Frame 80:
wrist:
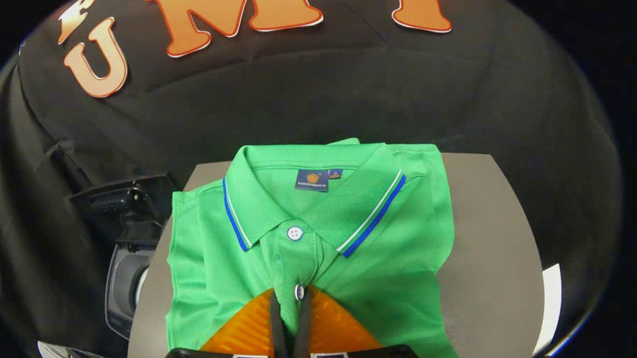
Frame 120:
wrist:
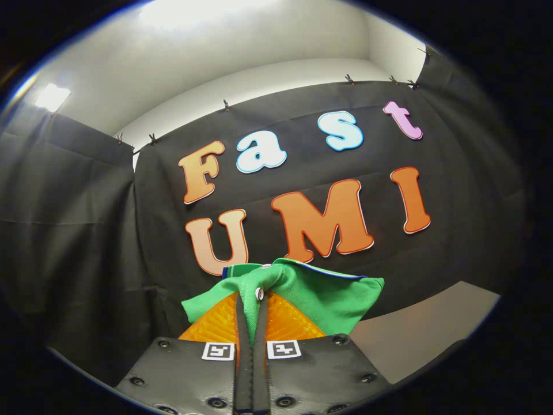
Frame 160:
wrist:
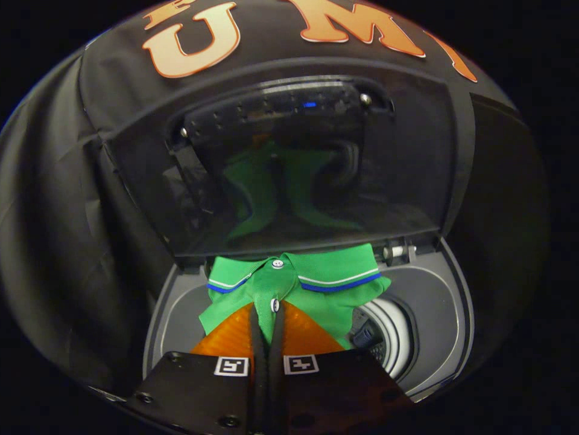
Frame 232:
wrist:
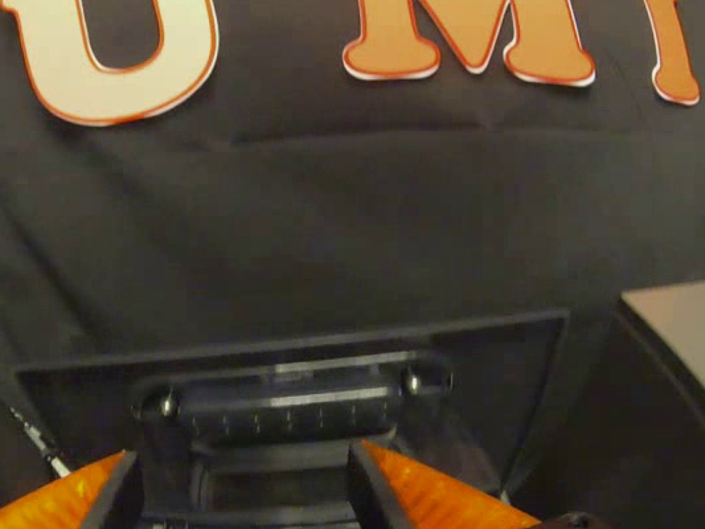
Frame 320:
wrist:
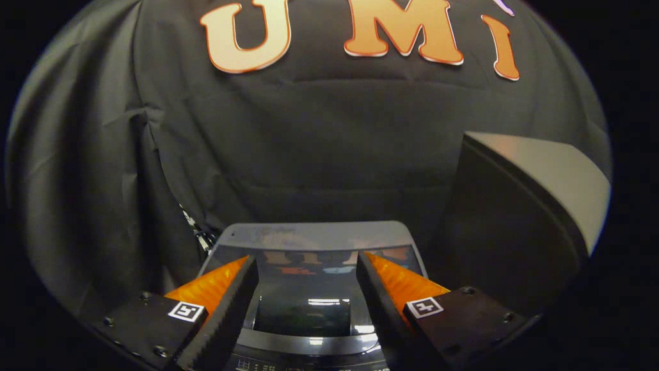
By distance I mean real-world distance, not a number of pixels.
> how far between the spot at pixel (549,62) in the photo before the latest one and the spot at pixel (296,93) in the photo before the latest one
341mm.
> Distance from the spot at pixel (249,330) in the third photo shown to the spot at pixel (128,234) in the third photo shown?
669mm.
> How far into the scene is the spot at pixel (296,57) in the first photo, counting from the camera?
428mm.
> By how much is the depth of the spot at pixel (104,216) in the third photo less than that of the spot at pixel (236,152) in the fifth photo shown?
252mm.
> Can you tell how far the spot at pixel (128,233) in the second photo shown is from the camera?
687mm.
